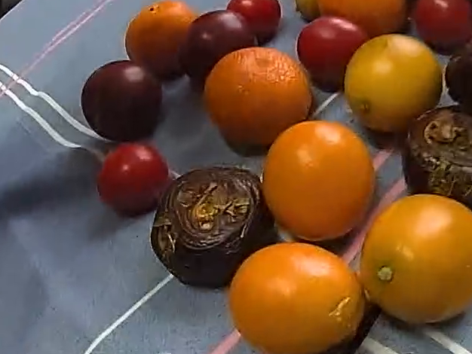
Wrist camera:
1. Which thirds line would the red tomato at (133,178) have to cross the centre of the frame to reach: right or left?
Right
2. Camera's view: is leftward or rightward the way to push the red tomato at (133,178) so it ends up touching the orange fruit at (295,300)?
Rightward
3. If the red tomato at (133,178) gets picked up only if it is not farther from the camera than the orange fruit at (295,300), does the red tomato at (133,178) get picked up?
No
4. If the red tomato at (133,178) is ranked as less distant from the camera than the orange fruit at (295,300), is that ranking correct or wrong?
Wrong
